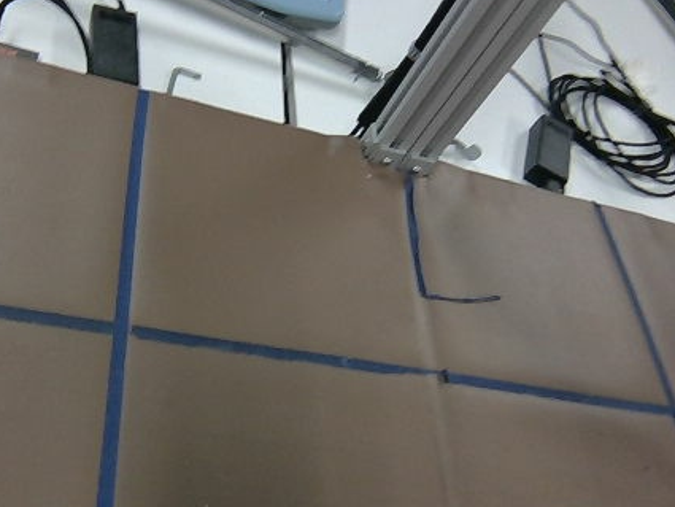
deeper object, point x=231, y=48 vs point x=259, y=374: point x=231, y=48
nearest to cam (point x=216, y=298|point x=145, y=11): point x=216, y=298
point x=440, y=410 distance to camera: 532 millimeters
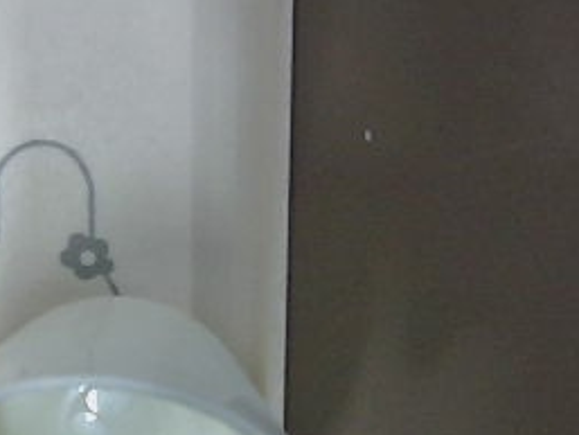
nearest to cam (point x=438, y=138|point x=111, y=334): point x=111, y=334
point x=361, y=52 distance to camera: 212 millimeters
